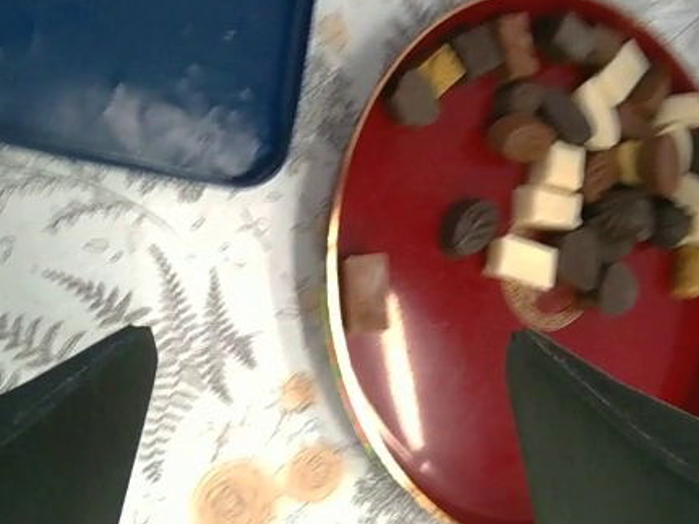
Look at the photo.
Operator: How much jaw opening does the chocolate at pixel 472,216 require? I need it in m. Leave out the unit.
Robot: 0.028
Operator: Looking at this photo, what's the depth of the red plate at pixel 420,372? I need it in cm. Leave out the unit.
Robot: 35.2
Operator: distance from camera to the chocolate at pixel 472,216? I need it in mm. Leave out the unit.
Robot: 353
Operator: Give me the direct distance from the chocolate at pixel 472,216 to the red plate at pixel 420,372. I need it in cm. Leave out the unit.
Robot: 8.3
